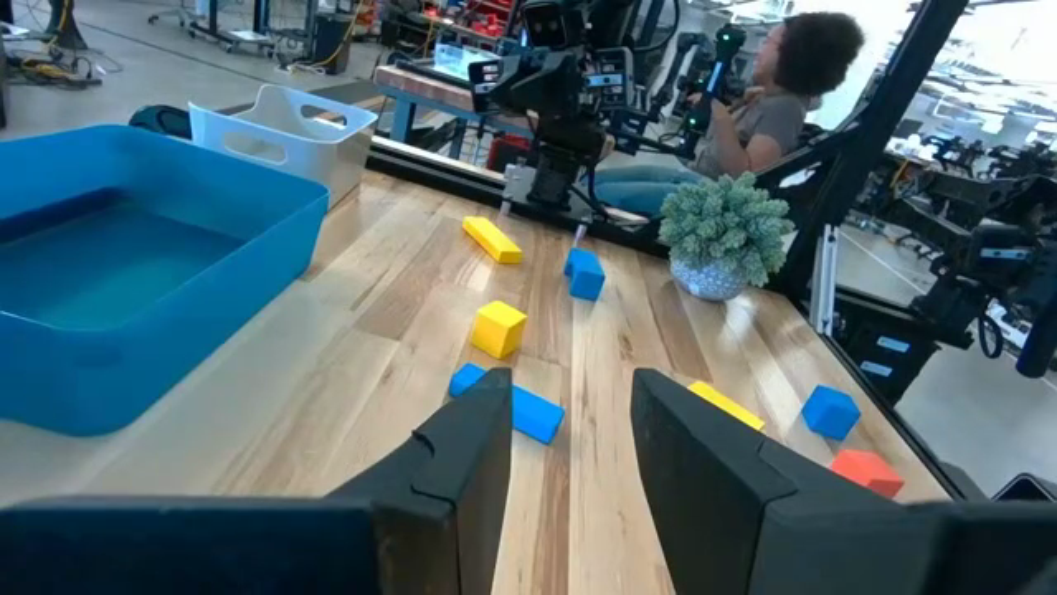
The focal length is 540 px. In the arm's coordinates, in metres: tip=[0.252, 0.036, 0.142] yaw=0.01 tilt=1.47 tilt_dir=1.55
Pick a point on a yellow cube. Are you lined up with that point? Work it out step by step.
Yellow cube: pixel (501, 321)
Spot straight below the gripper: below the image
Error right in the image ≈ 0.001 m
Error up in the image ≈ 0.272 m
Image right, in the arm's axes = (cos(yaw), sin(yaw)) = (cos(0.01), sin(0.01)) = (1.000, 0.010)
Image up, in the arm's axes = (-sin(yaw), cos(yaw)) = (-0.010, 1.000)
Move = error right × image right + error up × image up = 0.001 × (1.000, 0.010) + 0.272 × (-0.010, 1.000) = (-0.002, 0.272) m
Target = tip + move = (0.252, 0.036) + (-0.002, 0.272) = (0.250, 0.308) m
Length of the move = √((-0.002)² + 0.272²) = 0.272 m
Lined up (within 0.02 m)? 0.272 ≥ 0.02, so no
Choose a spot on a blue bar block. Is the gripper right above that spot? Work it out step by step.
Blue bar block: pixel (537, 414)
Spot straight below the gripper: below the image
Error right in the image ≈ 0.034 m
Error up in the image ≈ 0.190 m
Image right, in the arm's axes = (cos(yaw), sin(yaw)) = (cos(0.01), sin(0.01)) = (1.000, 0.010)
Image up, in the arm's axes = (-sin(yaw), cos(yaw)) = (-0.010, 1.000)
Move = error right × image right + error up × image up = 0.034 × (1.000, 0.010) + 0.190 × (-0.010, 1.000) = (0.032, 0.190) m
Target = tip + move = (0.252, 0.036) + (0.032, 0.190) = (0.284, 0.226) m
Length of the move = √(0.032² + 0.190²) = 0.193 m
Lined up (within 0.02 m)? 0.193 ≥ 0.02, so no
